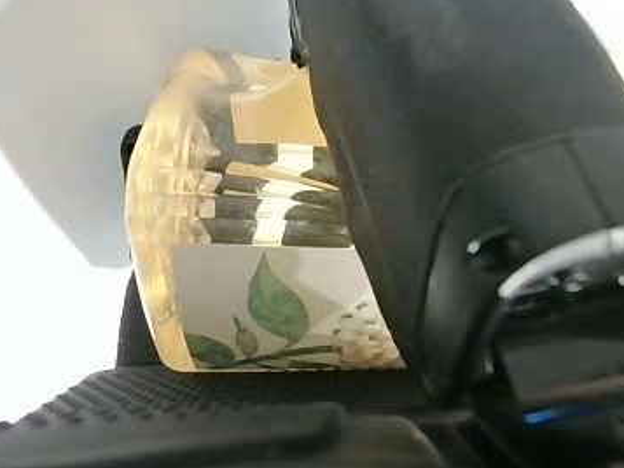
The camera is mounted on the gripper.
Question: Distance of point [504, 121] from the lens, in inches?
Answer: 2.0 in.

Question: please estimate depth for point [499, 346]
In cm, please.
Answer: 5.3 cm.

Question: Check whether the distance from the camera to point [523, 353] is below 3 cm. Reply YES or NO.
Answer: NO.

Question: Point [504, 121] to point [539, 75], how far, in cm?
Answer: 0.7 cm.

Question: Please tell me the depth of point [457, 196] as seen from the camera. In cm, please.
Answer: 5.0 cm.

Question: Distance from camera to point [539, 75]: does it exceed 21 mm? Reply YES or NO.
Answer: YES.

